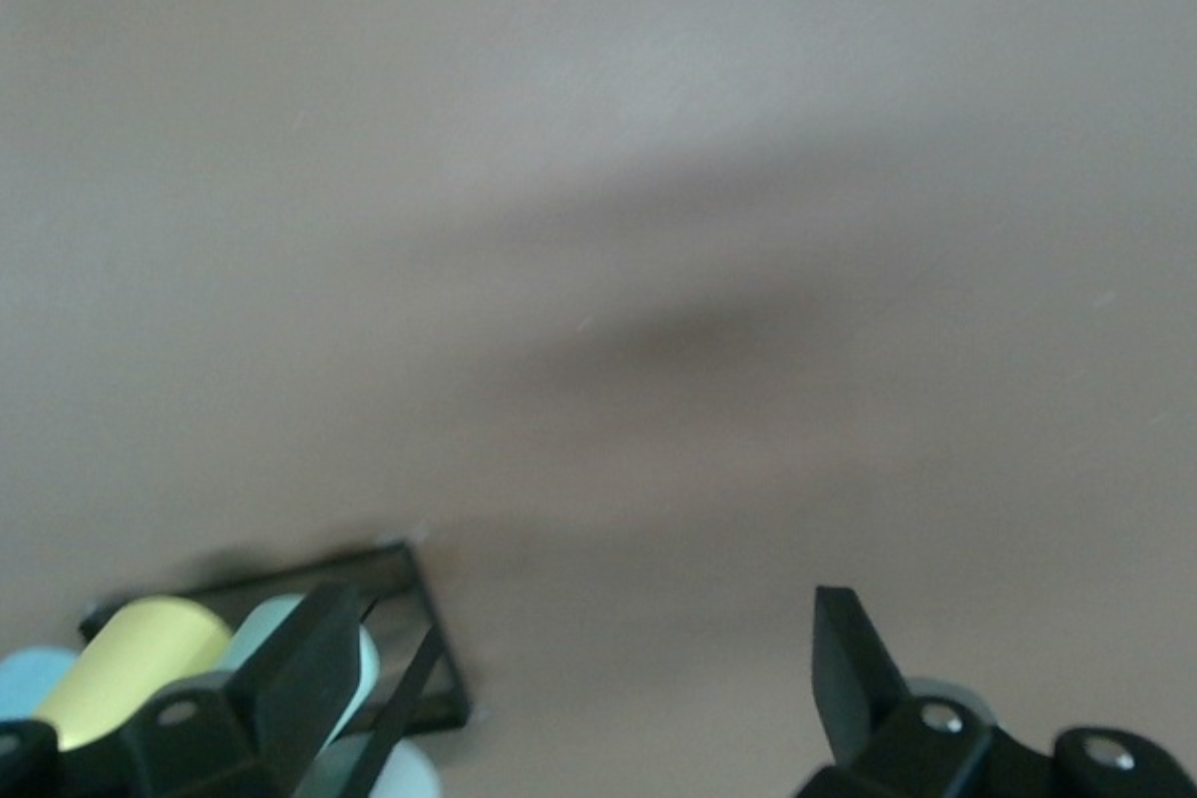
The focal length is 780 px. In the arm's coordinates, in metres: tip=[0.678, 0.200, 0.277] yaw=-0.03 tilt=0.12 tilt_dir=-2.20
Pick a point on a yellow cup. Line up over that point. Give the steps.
Yellow cup: pixel (140, 663)
Spot straight below the gripper: (652, 322)
Offset right in the image ≈ -0.243 m
Offset up in the image ≈ -0.144 m
Image right, in the arm's axes = (cos(yaw), sin(yaw)) = (cos(-0.03), sin(-0.03)) = (1.000, -0.030)
Image up, in the arm's axes = (-sin(yaw), cos(yaw)) = (0.030, 1.000)
Move = offset right × image right + offset up × image up = -0.243 × (1.000, -0.030) + (-0.144) × (0.030, 1.000) = (-0.247, -0.137) m
Goal = tip + move = (0.678, 0.200) + (-0.247, -0.137) = (0.431, 0.063) m
Length of the move = √((-0.247)² + (-0.137)²) = 0.282 m
Already lined up (within 0.02 m)? 0.282 ≥ 0.02, so no
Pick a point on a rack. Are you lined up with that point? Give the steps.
Rack: pixel (410, 629)
Spot straight below the gripper: (652, 322)
Offset right in the image ≈ -0.154 m
Offset up in the image ≈ -0.198 m
Image right, in the arm's axes = (cos(yaw), sin(yaw)) = (cos(-0.03), sin(-0.03)) = (1.000, -0.030)
Image up, in the arm's axes = (-sin(yaw), cos(yaw)) = (0.030, 1.000)
Move = offset right × image right + offset up × image up = -0.154 × (1.000, -0.030) + (-0.198) × (0.030, 1.000) = (-0.160, -0.193) m
Goal = tip + move = (0.678, 0.200) + (-0.160, -0.193) = (0.518, 0.007) m
Length of the move = √((-0.160)² + (-0.193)²) = 0.251 m
Lined up (within 0.02 m)? 0.251 ≥ 0.02, so no
